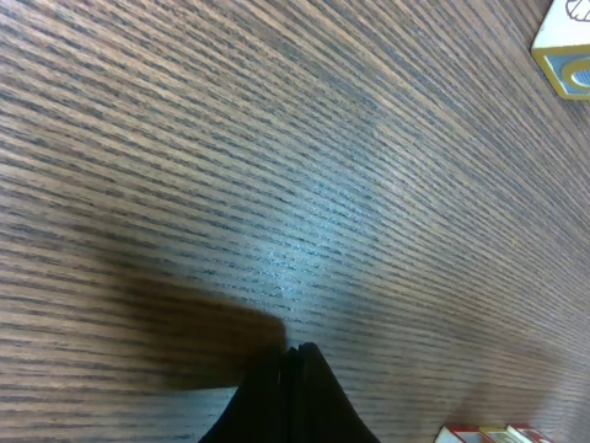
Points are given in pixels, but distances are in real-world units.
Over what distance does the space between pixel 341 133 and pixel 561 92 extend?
0.294ft

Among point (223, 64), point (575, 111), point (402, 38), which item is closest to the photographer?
point (223, 64)

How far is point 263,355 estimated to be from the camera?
0.090 m

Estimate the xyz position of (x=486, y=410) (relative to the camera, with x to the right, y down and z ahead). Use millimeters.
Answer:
(83, 82, 173)

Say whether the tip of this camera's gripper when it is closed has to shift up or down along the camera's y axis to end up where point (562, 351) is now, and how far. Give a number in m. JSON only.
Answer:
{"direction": "down", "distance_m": 0.033}

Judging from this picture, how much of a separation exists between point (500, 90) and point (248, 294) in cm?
9.3

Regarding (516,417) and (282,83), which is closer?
(282,83)

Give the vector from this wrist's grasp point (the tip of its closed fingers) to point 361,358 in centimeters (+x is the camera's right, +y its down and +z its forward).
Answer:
(2.1, 0.6, 2.1)

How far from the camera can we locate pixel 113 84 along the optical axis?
0.208ft

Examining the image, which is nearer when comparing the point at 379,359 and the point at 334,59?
the point at 334,59

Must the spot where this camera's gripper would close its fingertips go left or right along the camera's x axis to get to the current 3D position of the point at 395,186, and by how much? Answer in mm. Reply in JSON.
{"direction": "right", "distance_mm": 27}

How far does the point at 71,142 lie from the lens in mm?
63

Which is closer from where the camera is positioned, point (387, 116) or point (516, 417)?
point (387, 116)

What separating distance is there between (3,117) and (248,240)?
47mm

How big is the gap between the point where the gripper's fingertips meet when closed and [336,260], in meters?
0.027

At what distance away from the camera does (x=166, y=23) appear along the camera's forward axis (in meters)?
0.065

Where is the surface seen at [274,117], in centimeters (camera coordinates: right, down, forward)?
(-0.4, -2.1, 8.0)

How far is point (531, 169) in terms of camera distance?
13.8cm

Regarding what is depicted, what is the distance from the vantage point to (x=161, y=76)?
0.220 ft

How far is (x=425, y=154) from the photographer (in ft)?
0.351

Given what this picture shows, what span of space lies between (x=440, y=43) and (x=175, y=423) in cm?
10.9

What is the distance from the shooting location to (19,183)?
0.060 m

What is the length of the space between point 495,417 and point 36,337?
0.191 meters

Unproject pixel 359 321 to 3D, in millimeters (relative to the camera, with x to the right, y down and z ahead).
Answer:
(18, 28, 111)

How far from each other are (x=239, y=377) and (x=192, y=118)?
0.059 m

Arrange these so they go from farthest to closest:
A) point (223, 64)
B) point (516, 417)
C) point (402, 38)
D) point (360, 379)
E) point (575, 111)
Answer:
point (516, 417) → point (575, 111) → point (360, 379) → point (402, 38) → point (223, 64)

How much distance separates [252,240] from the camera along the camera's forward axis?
0.085 m
